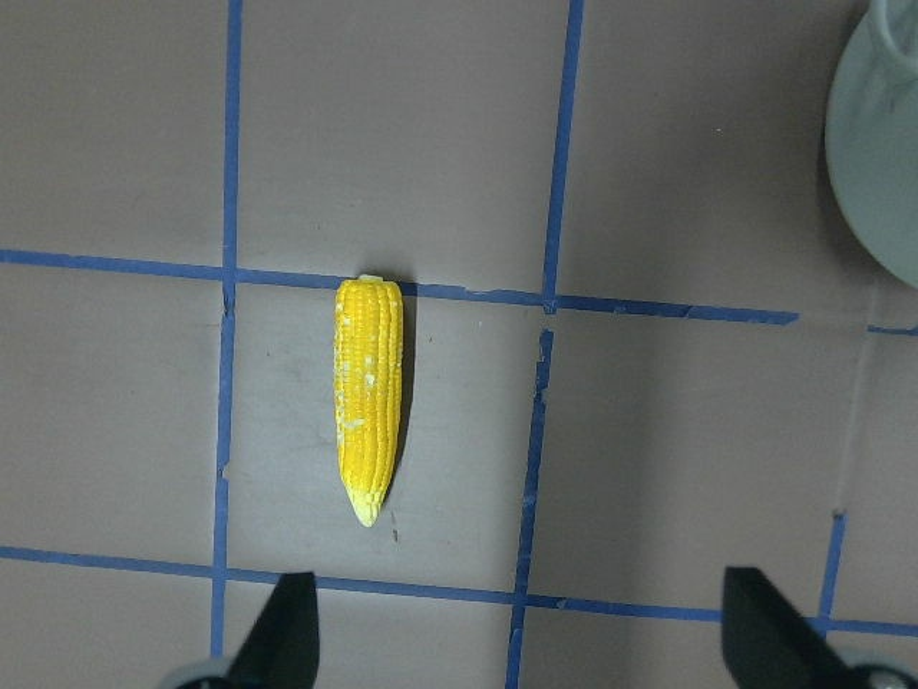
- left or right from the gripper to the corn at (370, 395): Left
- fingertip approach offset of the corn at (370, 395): 31.8 cm
